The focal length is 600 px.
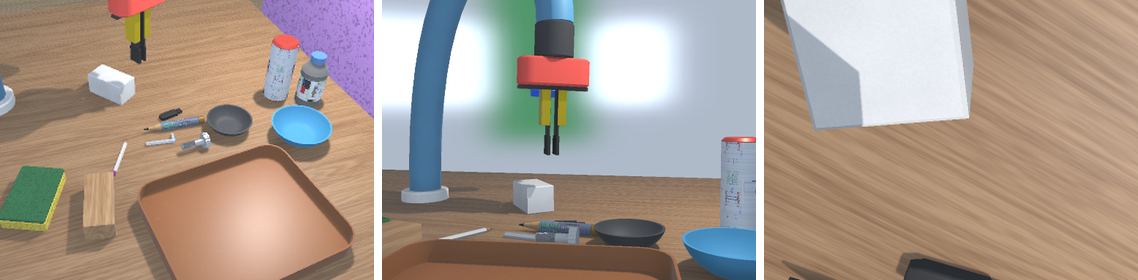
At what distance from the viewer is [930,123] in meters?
0.228

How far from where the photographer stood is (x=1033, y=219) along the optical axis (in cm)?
24.7

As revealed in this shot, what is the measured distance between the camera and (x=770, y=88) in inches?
8.89

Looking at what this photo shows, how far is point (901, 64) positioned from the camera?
168mm

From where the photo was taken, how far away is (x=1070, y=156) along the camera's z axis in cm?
23.2

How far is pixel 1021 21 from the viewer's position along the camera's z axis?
0.679 feet

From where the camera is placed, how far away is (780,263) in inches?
10.50

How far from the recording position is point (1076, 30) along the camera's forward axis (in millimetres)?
207
